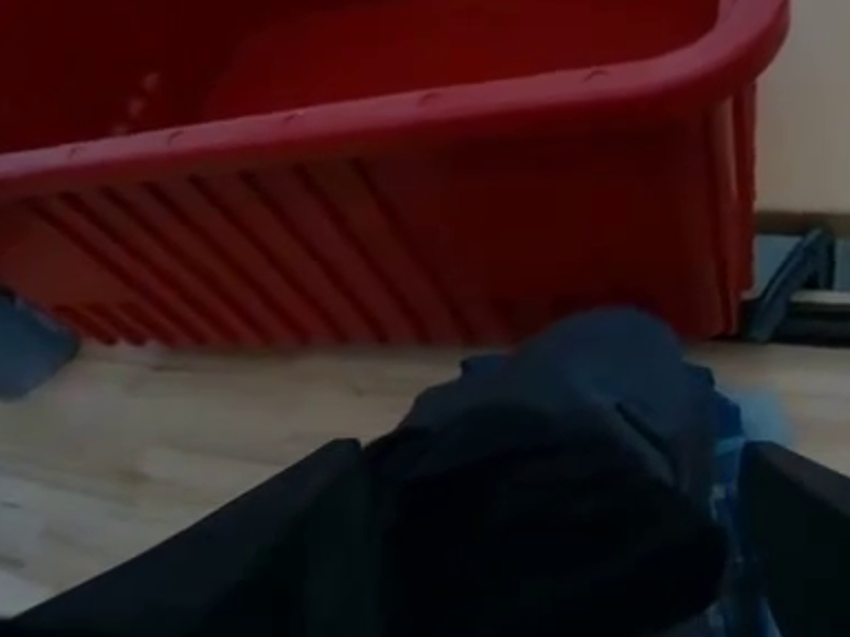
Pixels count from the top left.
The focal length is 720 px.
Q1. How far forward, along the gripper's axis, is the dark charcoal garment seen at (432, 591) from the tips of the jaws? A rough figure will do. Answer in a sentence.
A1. Depth-wise, along the approach, the dark charcoal garment seen at (432, 591) lies in front of the fingers by 68 mm.

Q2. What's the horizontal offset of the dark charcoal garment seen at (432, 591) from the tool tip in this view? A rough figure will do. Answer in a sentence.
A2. In the left-right direction, the dark charcoal garment seen at (432, 591) is displaced from the claw by 26 mm left.

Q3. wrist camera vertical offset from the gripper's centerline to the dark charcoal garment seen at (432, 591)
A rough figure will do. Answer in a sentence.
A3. The up/down offset of the dark charcoal garment seen at (432, 591) from the tool axis, in the tool frame, is 80 mm down.

